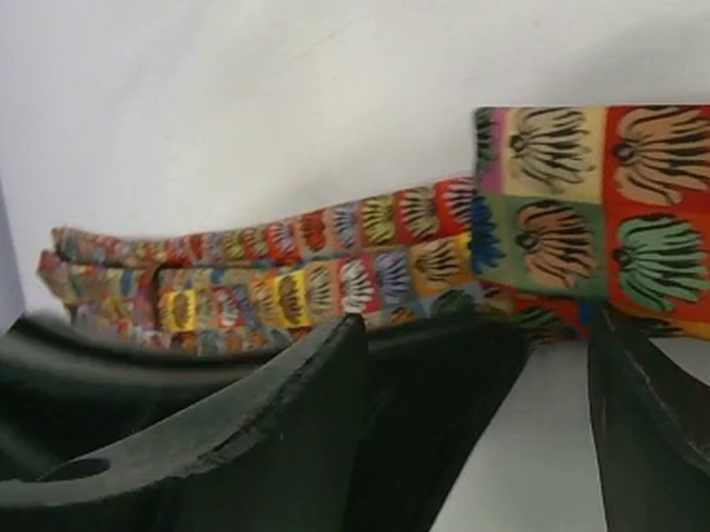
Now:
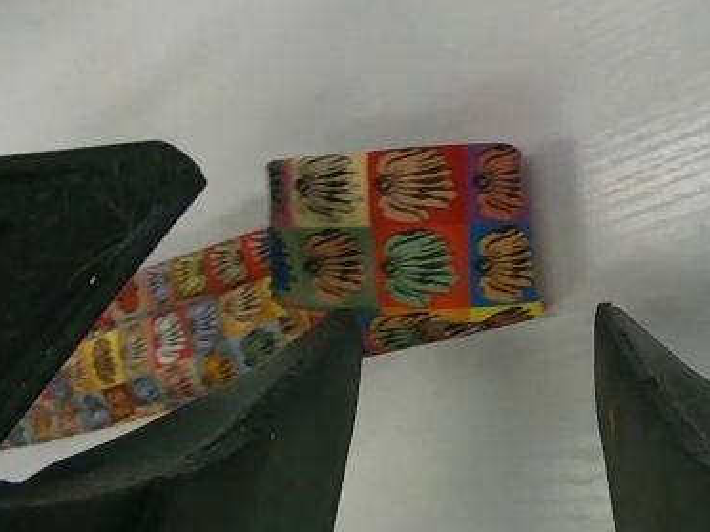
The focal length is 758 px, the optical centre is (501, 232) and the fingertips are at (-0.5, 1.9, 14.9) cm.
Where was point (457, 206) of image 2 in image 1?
out of view
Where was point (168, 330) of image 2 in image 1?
[355, 279]
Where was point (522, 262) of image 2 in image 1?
out of view
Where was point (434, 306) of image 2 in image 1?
[677, 315]
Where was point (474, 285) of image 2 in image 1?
out of view
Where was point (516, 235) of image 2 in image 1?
out of view
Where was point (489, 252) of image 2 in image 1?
out of view
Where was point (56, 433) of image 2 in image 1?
[244, 357]
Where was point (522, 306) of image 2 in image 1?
out of view
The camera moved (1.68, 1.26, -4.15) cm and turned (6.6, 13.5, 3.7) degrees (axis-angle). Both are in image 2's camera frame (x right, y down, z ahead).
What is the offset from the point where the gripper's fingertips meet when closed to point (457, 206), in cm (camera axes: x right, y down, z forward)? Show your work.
Same point in image 1: out of view, so can't triangulate
Depth ≈ 18.5 cm
Right of the camera = (x - centre x) × depth / focal length = (457 - 501) × 18.5 / 758 = -1.1 cm
Down from the camera = (y - centre y) × depth / focal length = (206 - 232) × 18.5 / 758 = -0.6 cm
From the fingertips = (right, down, depth) - fingertips = (-1.1, -0.6, 18.5) - (-0.5, 1.9, 14.9) = (-0.6, -2.5, 3.6) cm
Between the fingers? no
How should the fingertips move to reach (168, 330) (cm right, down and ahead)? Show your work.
Same point in image 1: (355, 279)
Lens distortion: small
Without the rotation = (355, 279) rotated by (-6.6, -13.5, -3.7) degrees = (160, 392)
Disparity in y = 392 - 330 = 62 px
Pixels from centre = 392 - 232 = 160 px
Depth = (focal length × move down - pixels from centre × move ahead) / disparity = (758 × 1.26 - 160 × (-4.15)) / 62 = (955.08 - (-664)) / 62 = 1619.08 / 62 = 26.1 cm
Right of the camera = (x - centre x) × depth / focal length = (168 - 501) × 26.1 / 758 = -11.5 cm
Down from the camera = (y - centre y) × depth / focal length = (330 - 232) × 26.1 / 758 = 3.4 cm
From the fingertips = (right, down, depth) - fingertips = (-11.5, 3.4, 26.1) - (-0.5, 1.9, 14.9) = (-11.0, 1.5, 11.2) cm
Between the fingers? no
